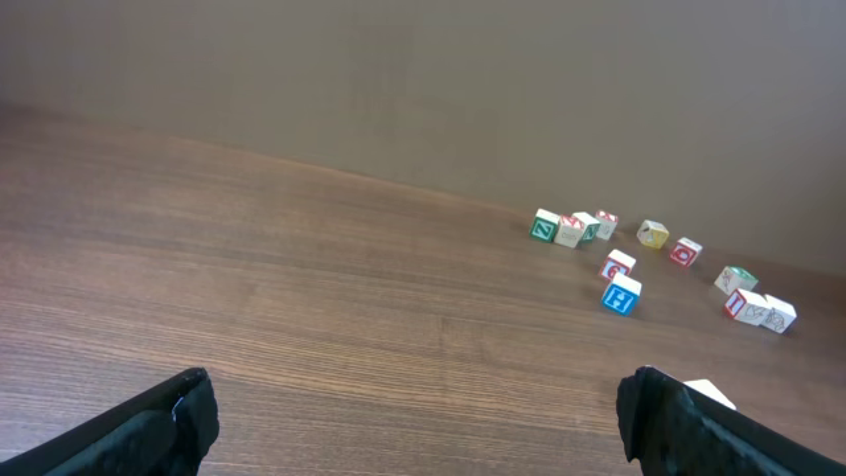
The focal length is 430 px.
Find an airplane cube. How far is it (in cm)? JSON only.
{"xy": [621, 296], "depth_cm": 45.8}
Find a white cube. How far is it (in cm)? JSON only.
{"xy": [747, 308], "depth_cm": 50.4}
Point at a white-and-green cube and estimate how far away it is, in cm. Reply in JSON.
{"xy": [545, 225], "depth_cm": 56.7}
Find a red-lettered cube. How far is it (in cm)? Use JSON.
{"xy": [685, 251], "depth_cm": 60.7}
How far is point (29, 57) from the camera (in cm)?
51.8
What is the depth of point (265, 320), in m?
0.328
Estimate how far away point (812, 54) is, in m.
0.551
